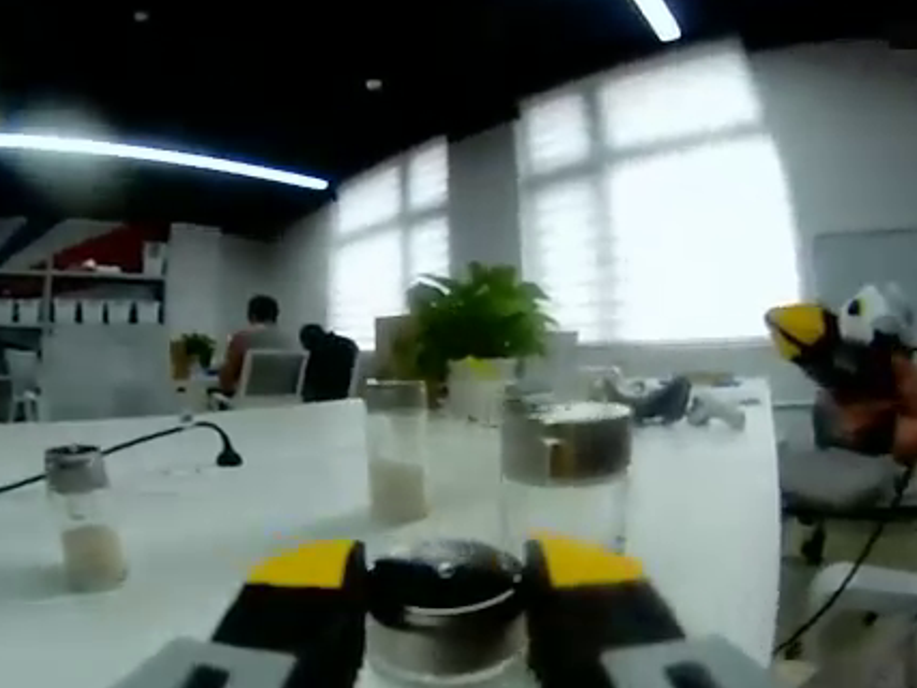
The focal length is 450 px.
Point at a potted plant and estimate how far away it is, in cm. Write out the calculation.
Position in the image: (475, 323)
Edges: (416, 282), (515, 364)
Apparent size = sqrt((515 - 416)^2 + (364 - 282)^2) = 129 px
Actual size: about 32.4 cm
Depth = focal length * actual size / apparent size = 450 * 32.4 / 129 = 113.0 cm
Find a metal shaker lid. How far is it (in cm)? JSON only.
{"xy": [443, 596], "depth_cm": 9.4}
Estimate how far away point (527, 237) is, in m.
2.898
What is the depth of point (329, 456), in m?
0.627
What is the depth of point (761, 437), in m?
0.572
